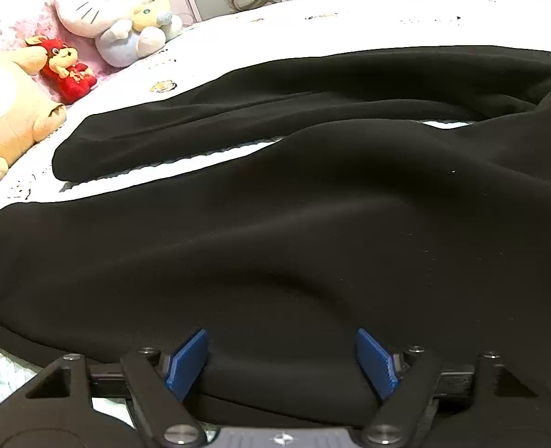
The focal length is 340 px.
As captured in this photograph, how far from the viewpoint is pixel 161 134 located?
419mm

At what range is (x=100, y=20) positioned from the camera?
3.643ft

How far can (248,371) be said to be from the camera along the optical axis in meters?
0.132

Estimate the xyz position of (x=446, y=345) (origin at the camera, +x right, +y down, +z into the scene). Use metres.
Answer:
(0.067, 0.047, 0.118)

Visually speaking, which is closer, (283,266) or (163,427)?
(163,427)

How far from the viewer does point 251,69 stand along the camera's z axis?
1.463ft

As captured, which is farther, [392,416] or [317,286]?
[317,286]

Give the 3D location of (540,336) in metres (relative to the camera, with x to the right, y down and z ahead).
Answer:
(0.106, 0.042, 0.101)

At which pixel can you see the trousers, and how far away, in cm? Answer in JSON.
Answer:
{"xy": [330, 228], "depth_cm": 15.6}

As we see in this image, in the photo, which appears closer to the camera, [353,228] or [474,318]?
[474,318]

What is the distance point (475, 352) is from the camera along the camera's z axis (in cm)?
11.0

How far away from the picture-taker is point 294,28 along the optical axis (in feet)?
2.572

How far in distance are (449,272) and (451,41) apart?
0.535 meters

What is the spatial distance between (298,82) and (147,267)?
0.312m

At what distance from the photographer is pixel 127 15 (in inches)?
46.33

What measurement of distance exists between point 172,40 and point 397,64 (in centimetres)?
136.3

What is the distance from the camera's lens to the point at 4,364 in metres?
0.189

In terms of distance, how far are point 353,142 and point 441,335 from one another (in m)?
0.098
